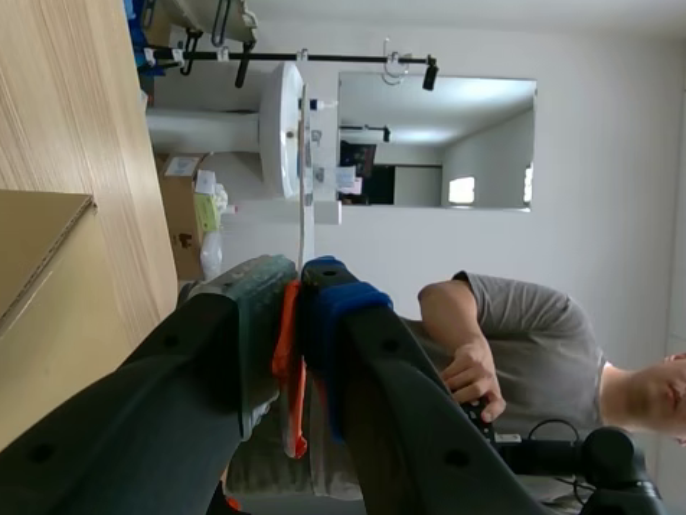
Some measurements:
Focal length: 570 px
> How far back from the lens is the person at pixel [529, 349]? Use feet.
Looks like 3.3 feet.
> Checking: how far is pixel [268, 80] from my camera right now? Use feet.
About 6.9 feet from the camera.
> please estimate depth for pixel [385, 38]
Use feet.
7.9 feet.
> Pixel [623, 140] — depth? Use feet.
It's about 8.1 feet away.
